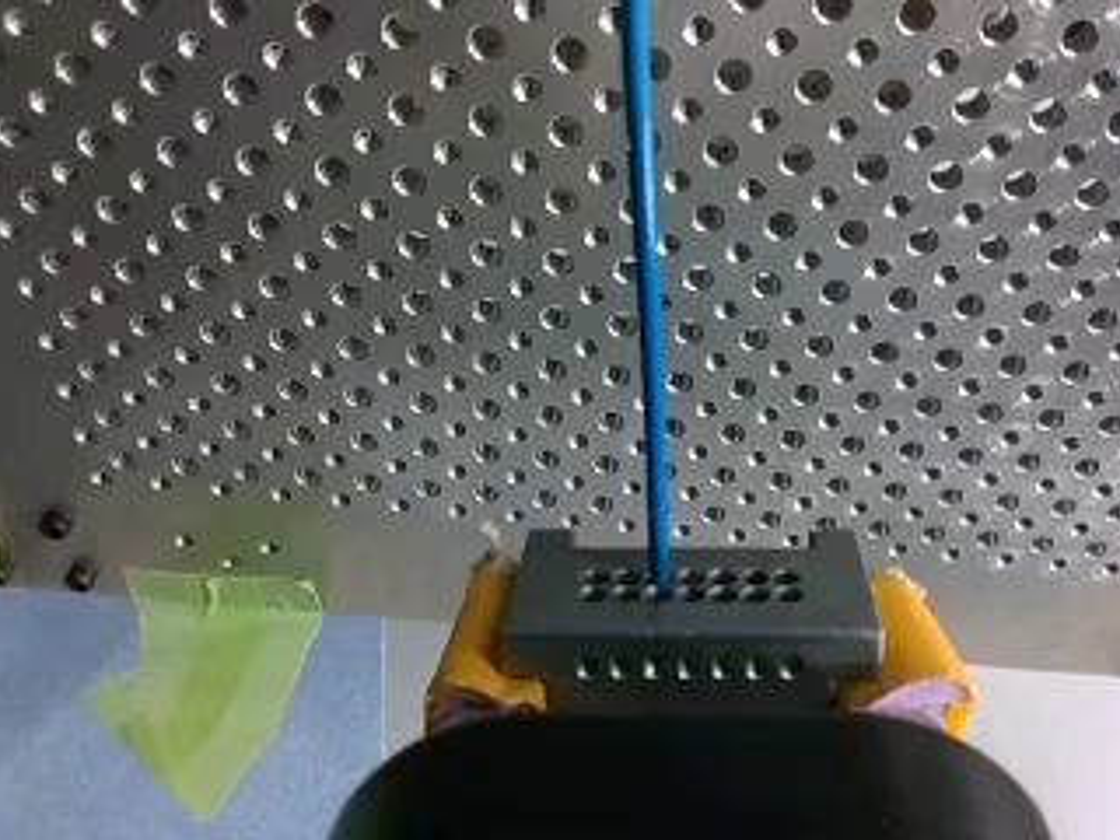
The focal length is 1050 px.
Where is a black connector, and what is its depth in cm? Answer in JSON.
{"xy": [694, 607], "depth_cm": 11.8}
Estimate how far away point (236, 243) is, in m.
0.297
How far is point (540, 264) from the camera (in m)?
0.301
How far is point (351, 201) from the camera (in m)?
0.287
